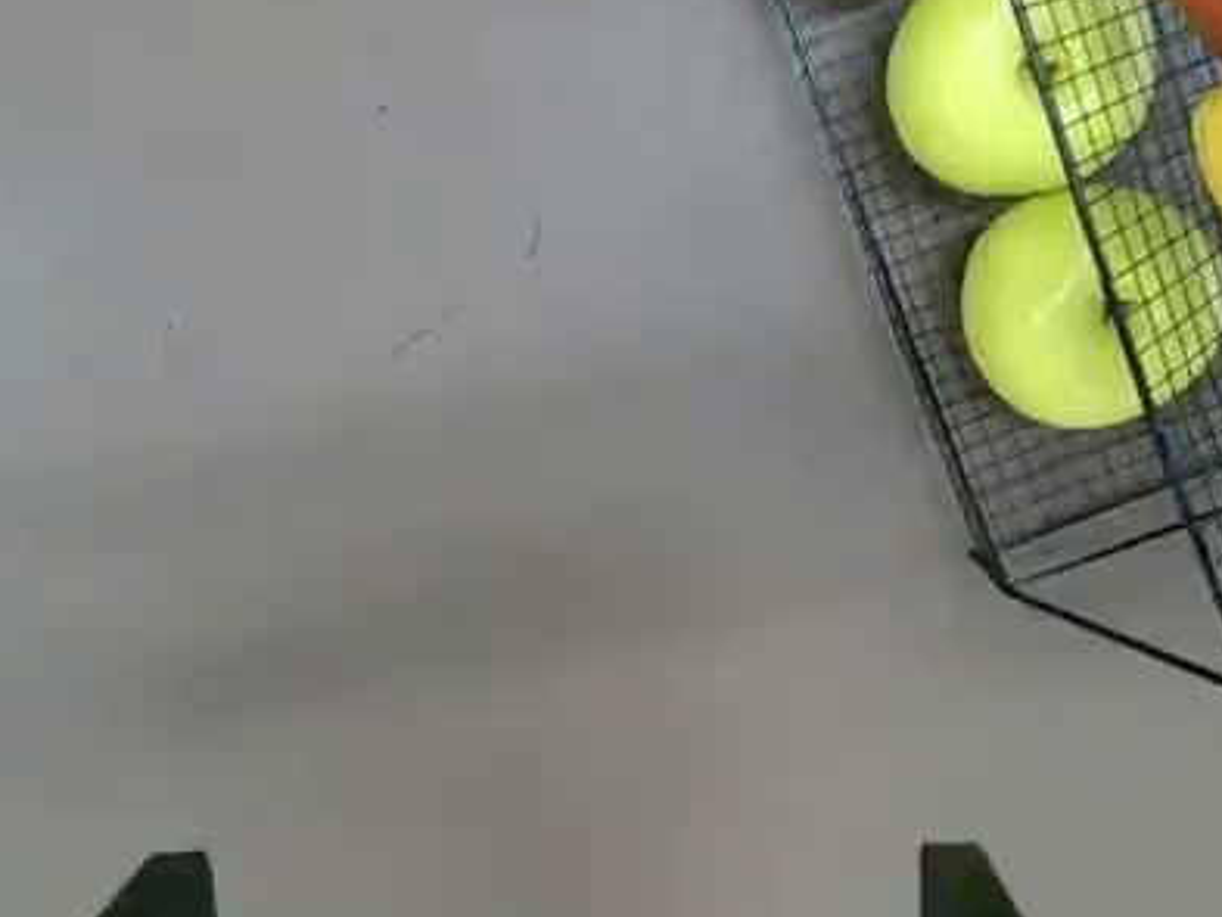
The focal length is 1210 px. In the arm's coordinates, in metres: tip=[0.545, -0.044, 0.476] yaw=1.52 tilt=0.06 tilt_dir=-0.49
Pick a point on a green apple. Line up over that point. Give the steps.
Green apple: pixel (968, 110)
Spot straight below the gripper: (653, 390)
Offset right in the image ≈ 0.132 m
Offset up in the image ≈ 0.128 m
Image right, in the arm's axes = (cos(yaw), sin(yaw)) = (cos(1.52), sin(1.52)) = (0.051, 0.999)
Image up, in the arm's axes = (-sin(yaw), cos(yaw)) = (-0.999, 0.051)
Move = offset right × image right + offset up × image up = 0.132 × (0.051, 0.999) + 0.128 × (-0.999, 0.051) = (-0.121, 0.138) m
New position = tip + move = (0.545, -0.044) + (-0.121, 0.138) = (0.424, 0.094) m
Length of the move = √((-0.121)² + 0.138²) = 0.184 m
Lined up before the move (within 0.02 m)? 0.184 ≥ 0.02, so no
